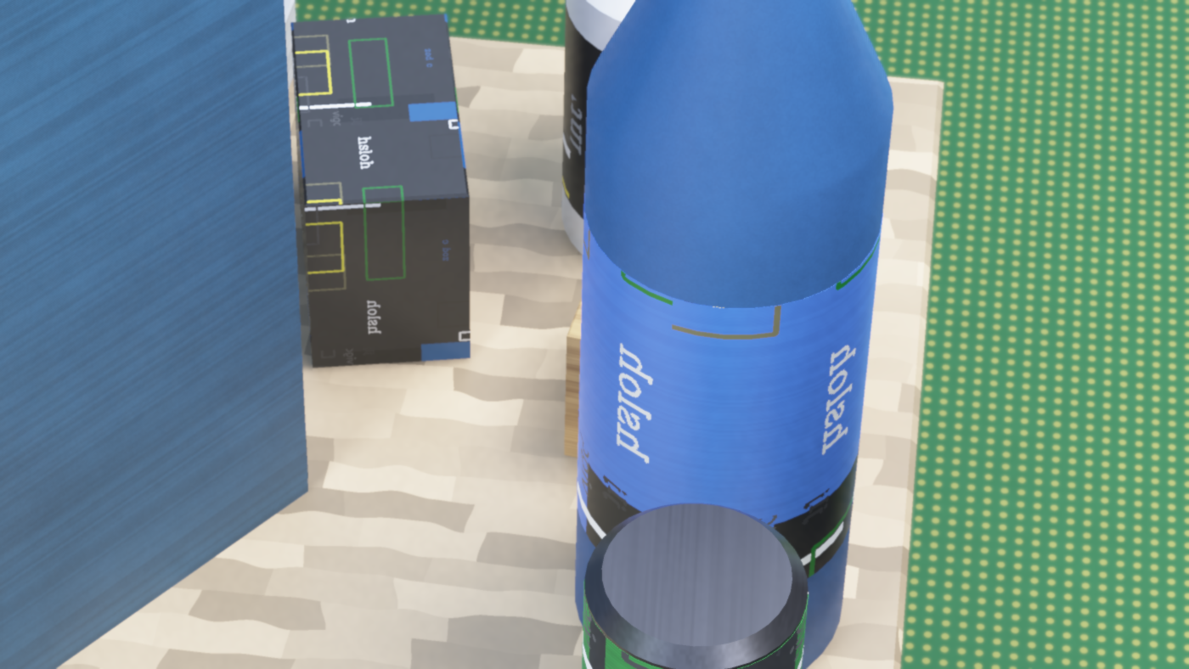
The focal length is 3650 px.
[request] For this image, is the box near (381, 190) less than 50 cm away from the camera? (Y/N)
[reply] N.
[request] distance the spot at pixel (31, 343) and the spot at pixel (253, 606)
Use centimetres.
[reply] 13.4
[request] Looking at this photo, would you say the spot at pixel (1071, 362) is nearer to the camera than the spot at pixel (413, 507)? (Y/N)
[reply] N.
